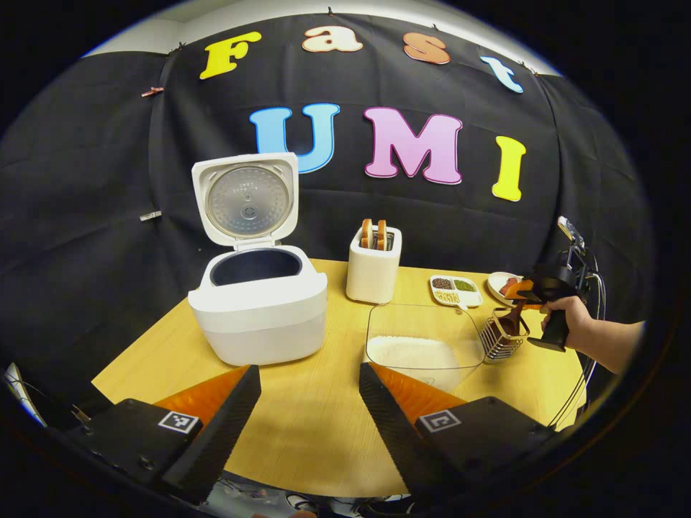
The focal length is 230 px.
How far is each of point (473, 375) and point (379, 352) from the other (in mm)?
221

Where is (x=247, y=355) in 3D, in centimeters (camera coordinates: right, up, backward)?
(-16.2, -19.2, -34.0)

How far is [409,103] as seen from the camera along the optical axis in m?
0.587

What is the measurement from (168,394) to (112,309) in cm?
65.2

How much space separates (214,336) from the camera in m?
0.302

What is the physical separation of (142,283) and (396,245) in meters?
0.988

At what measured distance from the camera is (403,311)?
0.556 metres

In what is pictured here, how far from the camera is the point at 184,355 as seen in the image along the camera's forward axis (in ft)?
1.196

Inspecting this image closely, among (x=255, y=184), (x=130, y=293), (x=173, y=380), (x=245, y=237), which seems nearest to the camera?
(x=173, y=380)

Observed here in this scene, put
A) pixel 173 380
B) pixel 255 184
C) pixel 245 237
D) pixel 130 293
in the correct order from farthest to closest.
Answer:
pixel 130 293 → pixel 245 237 → pixel 255 184 → pixel 173 380

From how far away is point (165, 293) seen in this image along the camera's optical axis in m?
0.800

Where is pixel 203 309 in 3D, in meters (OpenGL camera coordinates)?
(-0.200, -0.082, -0.275)

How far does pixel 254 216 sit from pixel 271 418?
1.594ft

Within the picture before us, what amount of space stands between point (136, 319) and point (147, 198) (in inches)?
23.96

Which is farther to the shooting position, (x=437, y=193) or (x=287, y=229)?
(x=437, y=193)

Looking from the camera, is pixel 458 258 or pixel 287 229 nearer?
pixel 287 229

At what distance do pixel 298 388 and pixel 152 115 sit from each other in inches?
48.83

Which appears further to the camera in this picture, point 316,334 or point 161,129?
point 161,129

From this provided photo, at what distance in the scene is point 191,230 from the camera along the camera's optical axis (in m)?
0.808

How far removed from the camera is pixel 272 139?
0.678m

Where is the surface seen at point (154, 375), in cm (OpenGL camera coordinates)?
(-37.6, -27.7, -28.7)

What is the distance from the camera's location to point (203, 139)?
0.650 meters

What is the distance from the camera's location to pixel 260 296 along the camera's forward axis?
0.308 metres
